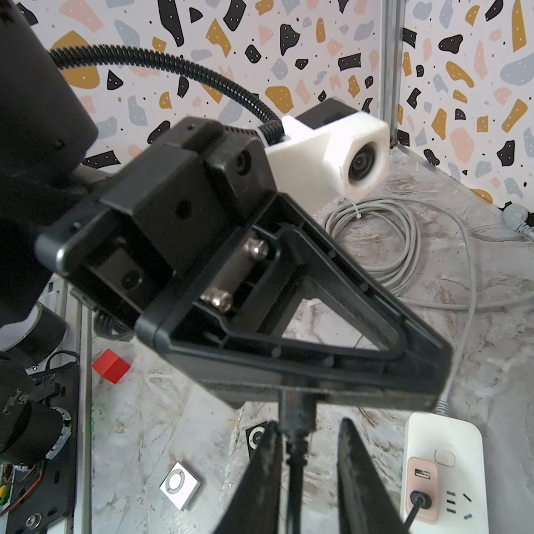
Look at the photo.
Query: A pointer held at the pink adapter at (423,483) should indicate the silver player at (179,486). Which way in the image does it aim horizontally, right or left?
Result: Left.
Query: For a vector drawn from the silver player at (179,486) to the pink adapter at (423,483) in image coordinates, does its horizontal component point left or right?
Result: Right.
